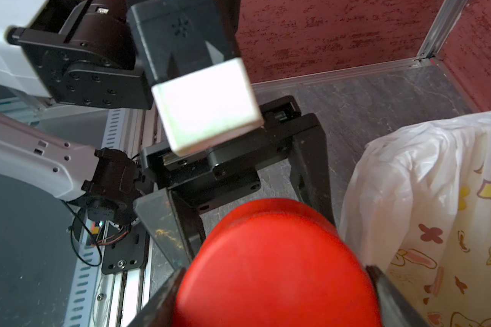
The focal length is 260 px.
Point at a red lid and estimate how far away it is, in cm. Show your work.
Pixel: (277, 303)
Edge pixels: (181, 285), (371, 285)
Size in pixels = 371 - 181 = 190 px
Real size ≈ 5.7 cm
Distance from the camera = focal length * real size / size in pixels = 260 * 5.7 / 190 = 7.8 cm
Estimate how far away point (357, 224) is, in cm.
16.6
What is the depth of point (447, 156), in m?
0.196
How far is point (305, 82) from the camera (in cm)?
66.0
